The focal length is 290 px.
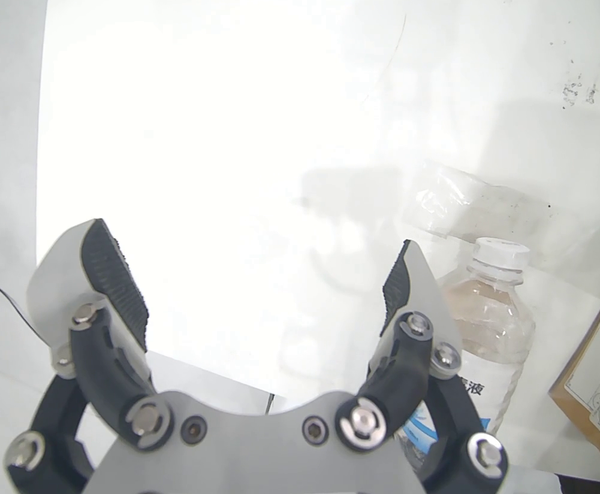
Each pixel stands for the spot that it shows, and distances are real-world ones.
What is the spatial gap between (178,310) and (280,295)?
3.94 inches

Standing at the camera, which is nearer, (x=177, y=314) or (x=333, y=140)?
(x=333, y=140)

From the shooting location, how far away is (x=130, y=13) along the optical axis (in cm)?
18.7

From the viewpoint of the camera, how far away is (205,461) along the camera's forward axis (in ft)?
0.17

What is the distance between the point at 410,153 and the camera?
211mm

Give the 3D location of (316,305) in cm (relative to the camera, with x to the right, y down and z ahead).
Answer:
(1.3, 5.0, 25.3)

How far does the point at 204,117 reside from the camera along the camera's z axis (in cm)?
20.9

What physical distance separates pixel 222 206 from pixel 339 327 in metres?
0.14

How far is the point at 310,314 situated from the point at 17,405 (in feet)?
5.86

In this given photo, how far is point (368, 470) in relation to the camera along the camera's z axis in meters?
0.06

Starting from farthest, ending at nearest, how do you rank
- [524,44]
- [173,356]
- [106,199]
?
[173,356]
[106,199]
[524,44]

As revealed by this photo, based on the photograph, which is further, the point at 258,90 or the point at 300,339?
the point at 300,339

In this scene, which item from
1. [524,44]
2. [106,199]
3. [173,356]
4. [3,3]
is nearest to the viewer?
[524,44]

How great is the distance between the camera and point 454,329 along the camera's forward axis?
4.00 inches

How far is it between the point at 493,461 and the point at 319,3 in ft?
0.81

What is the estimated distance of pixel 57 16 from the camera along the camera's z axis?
0.613ft

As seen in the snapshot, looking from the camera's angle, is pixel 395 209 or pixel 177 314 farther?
pixel 177 314

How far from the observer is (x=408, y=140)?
8.21 inches

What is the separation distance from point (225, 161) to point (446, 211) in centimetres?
17.1

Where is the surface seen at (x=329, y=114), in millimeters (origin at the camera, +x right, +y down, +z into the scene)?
(22, -96, 205)

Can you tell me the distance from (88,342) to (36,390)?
1665 mm

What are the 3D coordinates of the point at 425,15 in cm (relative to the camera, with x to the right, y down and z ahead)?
(8.4, -15.3, 18.4)

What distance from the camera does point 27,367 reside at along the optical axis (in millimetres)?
1086
